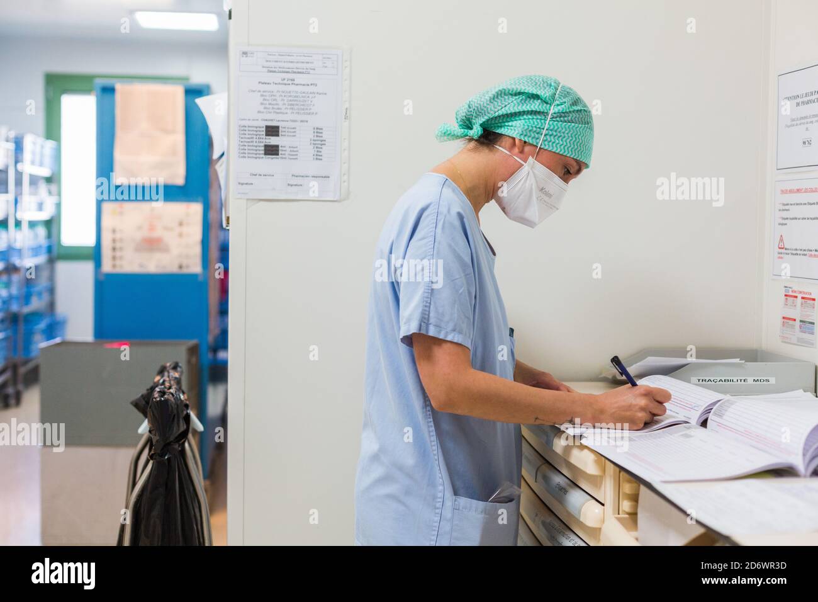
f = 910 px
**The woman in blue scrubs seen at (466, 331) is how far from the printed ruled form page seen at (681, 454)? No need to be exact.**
The distance is about 0.4 metres.

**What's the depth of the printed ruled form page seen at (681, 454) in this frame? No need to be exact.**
That's 1.5 metres.

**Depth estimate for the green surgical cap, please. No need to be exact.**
It's roughly 1.6 metres from the lens.

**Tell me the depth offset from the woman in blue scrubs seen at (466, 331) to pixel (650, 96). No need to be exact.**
It's 0.6 metres farther away.

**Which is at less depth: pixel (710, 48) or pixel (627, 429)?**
Looks like pixel (627, 429).

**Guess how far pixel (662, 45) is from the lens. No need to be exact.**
2.1 metres or so.

